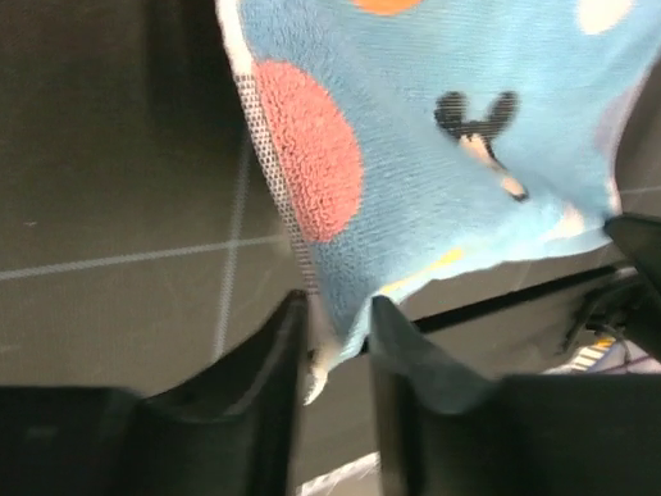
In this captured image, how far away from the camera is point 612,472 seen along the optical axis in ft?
0.098

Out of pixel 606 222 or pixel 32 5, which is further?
pixel 606 222

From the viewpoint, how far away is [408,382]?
7.9cm

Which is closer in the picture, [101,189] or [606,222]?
[101,189]

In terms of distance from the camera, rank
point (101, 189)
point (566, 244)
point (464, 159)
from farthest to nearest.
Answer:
point (566, 244)
point (464, 159)
point (101, 189)

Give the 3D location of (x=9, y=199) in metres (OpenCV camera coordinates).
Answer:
(-0.086, -0.013, 0.137)

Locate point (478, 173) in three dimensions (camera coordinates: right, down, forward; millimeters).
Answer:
(59, -30, 198)

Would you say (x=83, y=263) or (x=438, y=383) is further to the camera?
(x=83, y=263)

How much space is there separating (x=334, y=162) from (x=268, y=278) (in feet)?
0.251

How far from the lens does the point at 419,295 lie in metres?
0.276

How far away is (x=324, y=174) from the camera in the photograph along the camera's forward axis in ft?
0.472

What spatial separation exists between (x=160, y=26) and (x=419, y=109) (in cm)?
9.5

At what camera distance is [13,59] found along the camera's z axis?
120 millimetres

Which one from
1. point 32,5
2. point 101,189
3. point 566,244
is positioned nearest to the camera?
point 32,5

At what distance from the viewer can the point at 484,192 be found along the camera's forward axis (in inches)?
7.65

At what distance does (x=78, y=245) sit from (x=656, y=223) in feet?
0.960

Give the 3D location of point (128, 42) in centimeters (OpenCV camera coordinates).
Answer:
(-5.2, -5.3, 13.1)

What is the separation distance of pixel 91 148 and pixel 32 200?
0.071ft

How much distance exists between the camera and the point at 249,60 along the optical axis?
13.2cm

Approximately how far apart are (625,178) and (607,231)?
0.064m

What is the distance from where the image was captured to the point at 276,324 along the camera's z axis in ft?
0.374

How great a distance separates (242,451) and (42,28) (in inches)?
4.39

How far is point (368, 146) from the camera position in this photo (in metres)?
0.154
